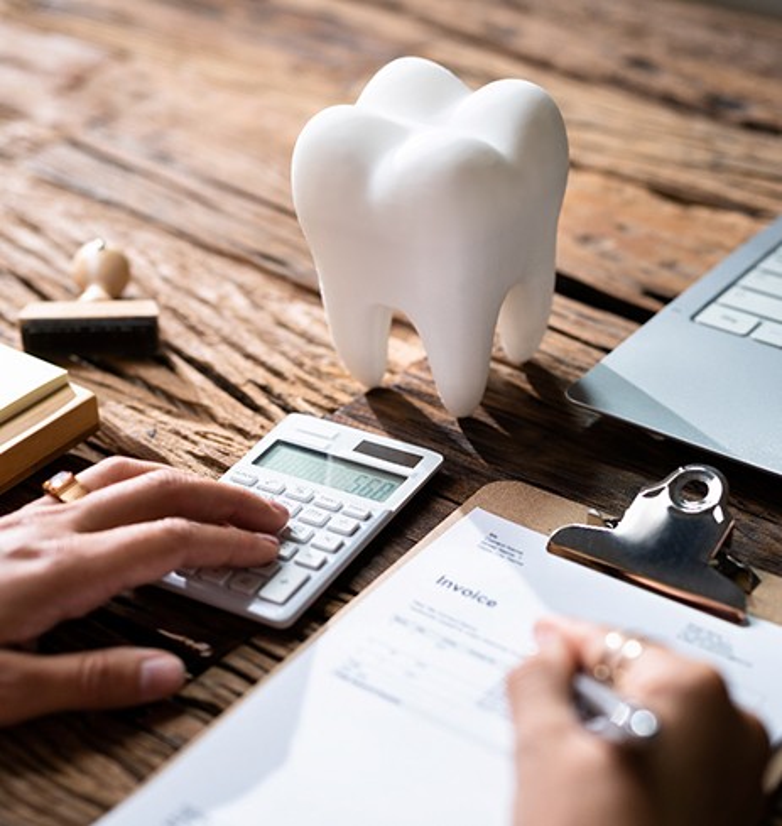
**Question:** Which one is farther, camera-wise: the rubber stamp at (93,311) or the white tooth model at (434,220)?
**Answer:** The rubber stamp

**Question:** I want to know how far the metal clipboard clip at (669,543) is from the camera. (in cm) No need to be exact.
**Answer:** 76 cm

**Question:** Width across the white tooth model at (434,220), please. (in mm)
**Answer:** 105 mm

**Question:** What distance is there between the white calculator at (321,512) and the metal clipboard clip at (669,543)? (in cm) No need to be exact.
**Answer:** 14 cm

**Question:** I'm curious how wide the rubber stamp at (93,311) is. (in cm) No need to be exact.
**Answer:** 6 cm

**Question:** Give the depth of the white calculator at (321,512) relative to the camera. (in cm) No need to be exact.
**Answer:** 79 cm

